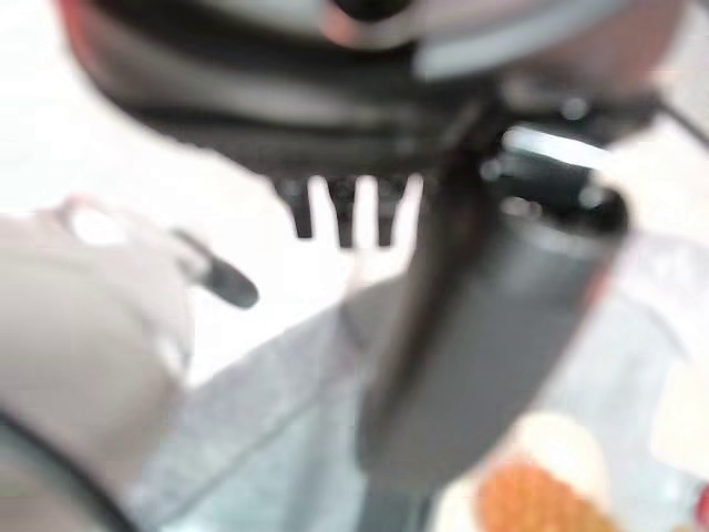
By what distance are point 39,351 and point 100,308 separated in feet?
0.109

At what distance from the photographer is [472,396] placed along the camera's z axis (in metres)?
0.063

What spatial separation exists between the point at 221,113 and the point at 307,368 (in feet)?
0.759

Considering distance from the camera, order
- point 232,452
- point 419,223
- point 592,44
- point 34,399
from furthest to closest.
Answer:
1. point 232,452
2. point 34,399
3. point 419,223
4. point 592,44

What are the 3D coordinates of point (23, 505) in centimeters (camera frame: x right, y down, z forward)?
(-12.2, 7.9, 11.5)

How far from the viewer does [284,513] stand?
8.96 inches

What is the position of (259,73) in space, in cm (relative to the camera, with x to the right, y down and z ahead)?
(-1.8, -3.4, 5.5)

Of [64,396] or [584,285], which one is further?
[64,396]

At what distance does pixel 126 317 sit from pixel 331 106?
16.9 cm

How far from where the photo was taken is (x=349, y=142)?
60 millimetres

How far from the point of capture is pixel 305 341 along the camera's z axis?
0.299m

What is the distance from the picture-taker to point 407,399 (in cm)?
7.1

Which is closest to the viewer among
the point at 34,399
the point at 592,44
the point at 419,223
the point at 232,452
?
the point at 592,44

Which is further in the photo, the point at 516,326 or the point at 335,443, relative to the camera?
the point at 335,443

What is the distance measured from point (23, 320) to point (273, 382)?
0.170 m

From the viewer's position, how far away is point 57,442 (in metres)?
0.123

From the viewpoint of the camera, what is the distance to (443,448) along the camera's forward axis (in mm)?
79

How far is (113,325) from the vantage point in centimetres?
15.8

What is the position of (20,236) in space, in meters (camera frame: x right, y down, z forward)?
(-0.148, -0.019, 0.141)

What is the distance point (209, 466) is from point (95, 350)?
128 mm

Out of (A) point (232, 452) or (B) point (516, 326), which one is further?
(A) point (232, 452)

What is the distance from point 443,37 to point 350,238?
11.6 centimetres

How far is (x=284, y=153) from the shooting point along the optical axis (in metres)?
0.069
